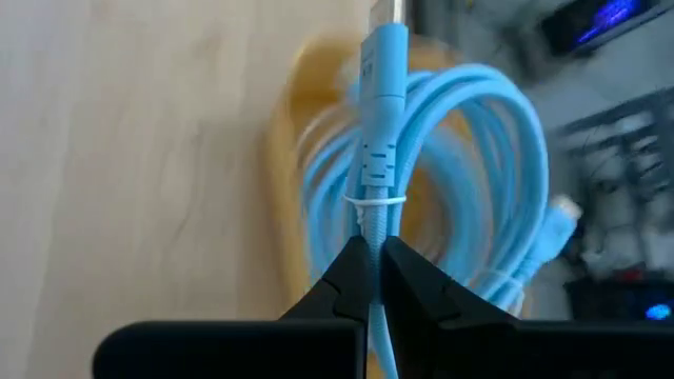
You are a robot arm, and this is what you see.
Depth reading at pixel (x=216, y=291)? Answer: 0.206 metres
Depth reading at pixel (x=349, y=310)? Answer: 0.060 metres
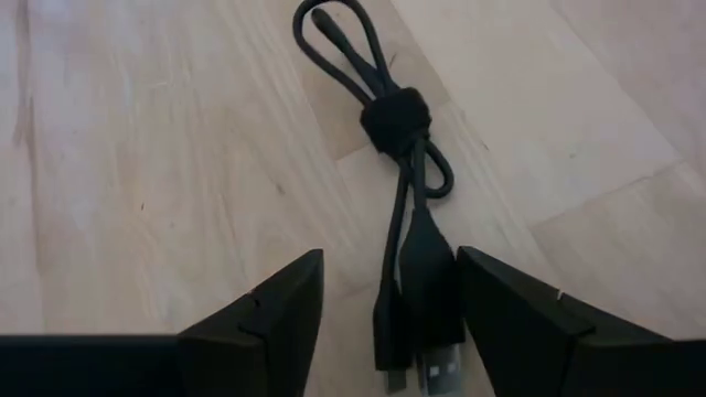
Depth reading at pixel (x=305, y=153)? Answer: 0.133 metres
Depth reading at pixel (x=503, y=65)? Answer: 0.120 metres
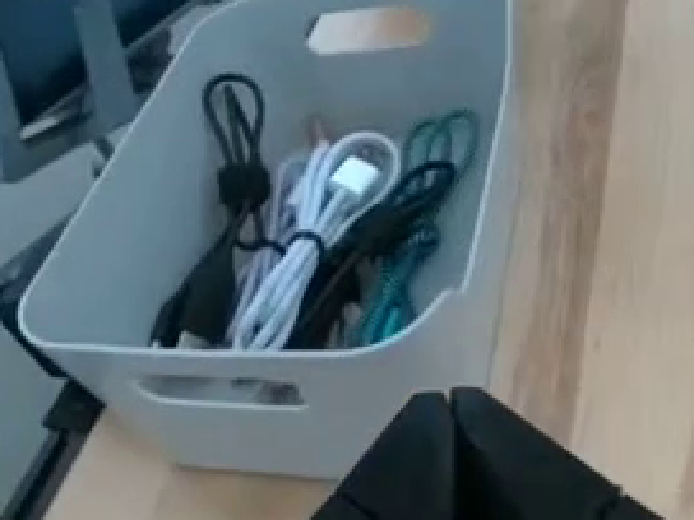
Depth reading at pixel (x=537, y=299)? Answer: 0.308 metres
Depth reading at the bin at pixel (x=307, y=223)? Answer: 0.331 metres
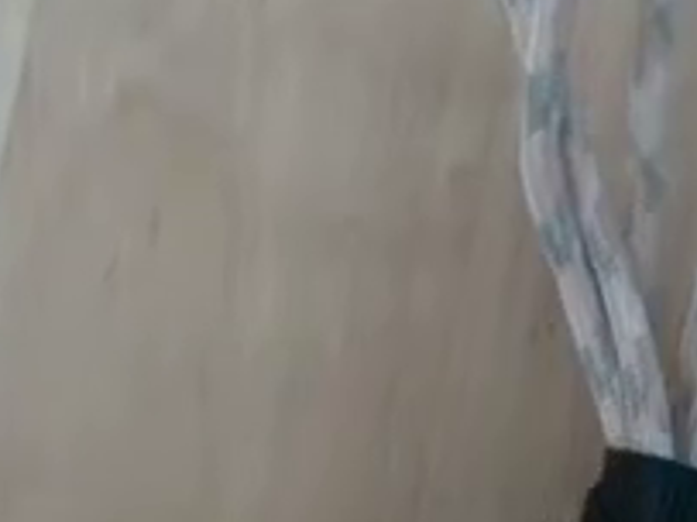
Depth reading at pixel (x=125, y=455)? Answer: 0.113 metres
Depth reading at pixel (x=46, y=352)? Answer: 0.114 metres
